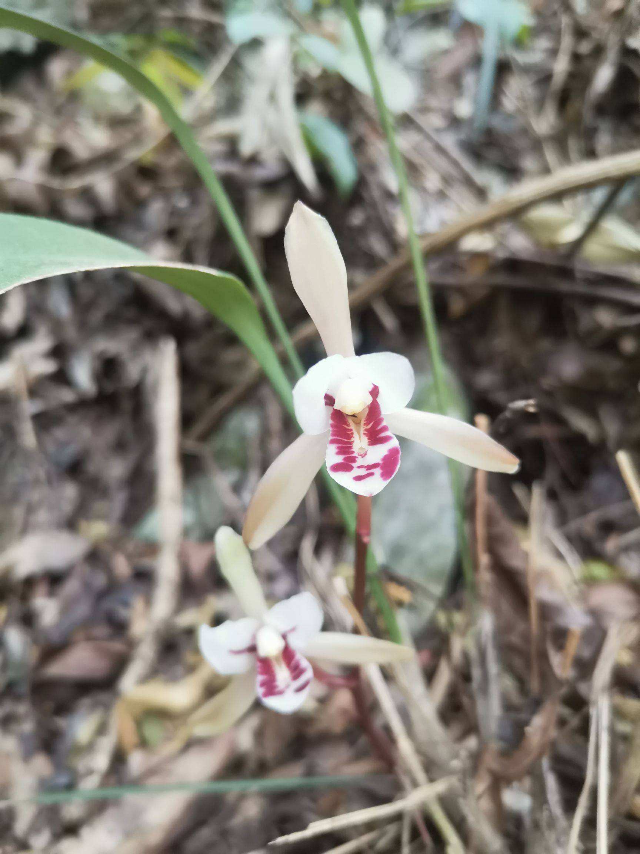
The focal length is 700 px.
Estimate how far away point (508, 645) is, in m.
0.144
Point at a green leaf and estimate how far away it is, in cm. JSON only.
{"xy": [208, 787], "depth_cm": 11.9}
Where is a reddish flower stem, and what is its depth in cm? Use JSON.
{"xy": [359, 605], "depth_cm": 12.5}
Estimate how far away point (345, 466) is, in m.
0.106
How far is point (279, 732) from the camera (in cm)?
16.0
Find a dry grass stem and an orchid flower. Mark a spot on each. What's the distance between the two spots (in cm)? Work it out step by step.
Dry grass stem: at (369, 814), depth ~ 12.3 cm
Orchid flower: at (348, 399), depth ~ 10.6 cm
Offset across the image ~ 7.2 cm
Depth offset = 12.3 - 10.6 = 1.7 cm
Straight-line distance = sqrt(offset across the image**2 + depth offset**2) = sqrt(7.2**2 + 1.7**2) = 7.4 cm
